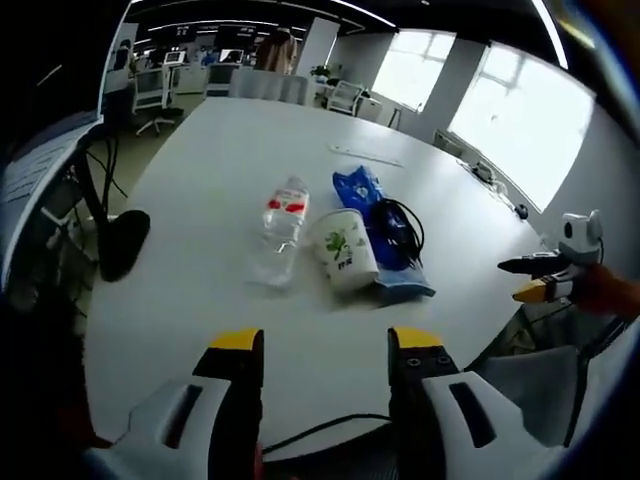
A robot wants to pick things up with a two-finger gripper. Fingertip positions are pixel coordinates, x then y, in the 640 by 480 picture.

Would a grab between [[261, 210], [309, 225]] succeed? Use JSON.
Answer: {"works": true}

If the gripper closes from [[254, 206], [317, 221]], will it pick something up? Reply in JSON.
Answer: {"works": true}

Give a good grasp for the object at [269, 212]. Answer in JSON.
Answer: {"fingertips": [[260, 209], [310, 222]]}

